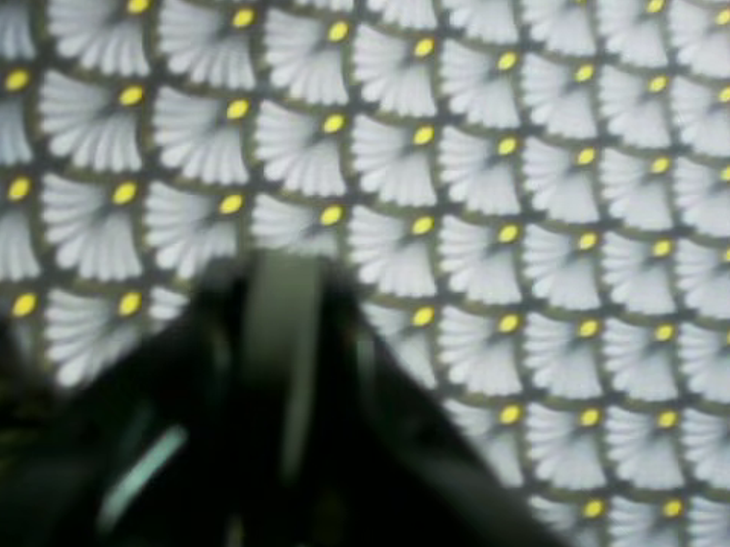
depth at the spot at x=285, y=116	23.8 cm
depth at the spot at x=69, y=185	20.8 cm
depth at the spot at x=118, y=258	20.9 cm
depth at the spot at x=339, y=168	24.1 cm
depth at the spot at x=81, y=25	21.8 cm
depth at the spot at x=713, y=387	27.6 cm
